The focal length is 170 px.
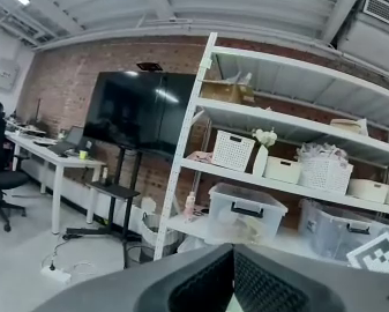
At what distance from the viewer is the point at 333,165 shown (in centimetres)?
86.9

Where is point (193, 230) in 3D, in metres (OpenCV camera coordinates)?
(-0.017, 0.478, 1.072)

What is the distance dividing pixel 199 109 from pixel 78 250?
1.609 meters

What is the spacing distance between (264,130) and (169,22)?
6.127ft

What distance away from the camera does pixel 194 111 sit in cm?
117.0

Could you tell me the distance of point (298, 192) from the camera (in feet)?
3.064

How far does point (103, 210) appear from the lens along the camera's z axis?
199.7cm

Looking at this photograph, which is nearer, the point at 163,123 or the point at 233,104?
the point at 233,104

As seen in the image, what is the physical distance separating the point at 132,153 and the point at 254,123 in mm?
1362

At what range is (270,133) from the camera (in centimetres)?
101.2

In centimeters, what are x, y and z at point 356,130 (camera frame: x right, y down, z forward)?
(108.4, -19.0, 87.0)

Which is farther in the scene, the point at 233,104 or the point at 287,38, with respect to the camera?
the point at 287,38

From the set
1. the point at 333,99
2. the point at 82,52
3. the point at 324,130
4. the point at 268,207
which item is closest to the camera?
the point at 268,207

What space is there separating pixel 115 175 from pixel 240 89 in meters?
1.389

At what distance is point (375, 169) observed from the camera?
4.066ft

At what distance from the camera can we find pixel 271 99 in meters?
1.625

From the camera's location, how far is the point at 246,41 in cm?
179.0
